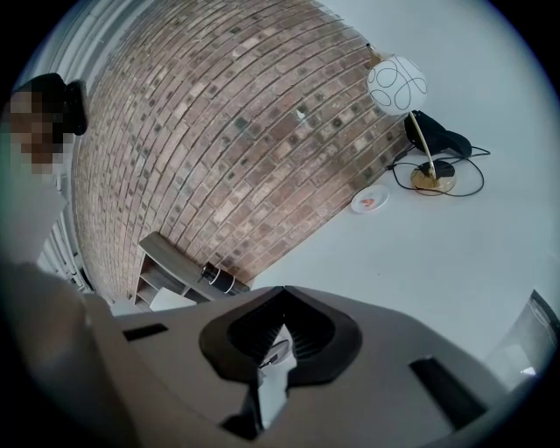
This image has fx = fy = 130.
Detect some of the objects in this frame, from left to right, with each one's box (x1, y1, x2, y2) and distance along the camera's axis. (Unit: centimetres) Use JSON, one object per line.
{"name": "gray shelf", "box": [139, 232, 228, 303], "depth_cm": 53.0}
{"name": "black bottle", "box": [200, 262, 250, 296], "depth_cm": 53.2}
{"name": "white plate", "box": [351, 185, 389, 214], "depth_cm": 43.9}

